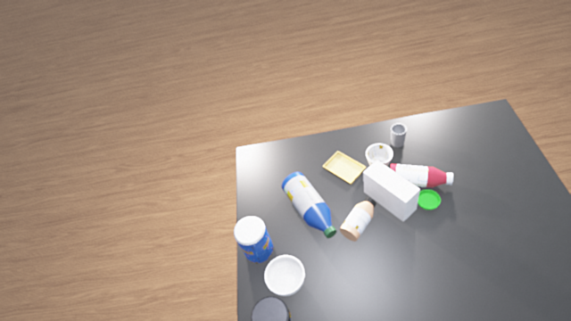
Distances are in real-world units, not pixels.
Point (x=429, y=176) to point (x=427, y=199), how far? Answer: 0.058 m
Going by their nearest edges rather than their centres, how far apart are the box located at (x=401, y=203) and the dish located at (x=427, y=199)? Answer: 0.008 m
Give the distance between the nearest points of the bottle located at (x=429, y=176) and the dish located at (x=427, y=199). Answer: 0.008 m
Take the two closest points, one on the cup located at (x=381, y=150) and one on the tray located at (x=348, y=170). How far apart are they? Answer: 0.013 m
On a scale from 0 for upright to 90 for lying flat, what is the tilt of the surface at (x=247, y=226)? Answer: 90 degrees
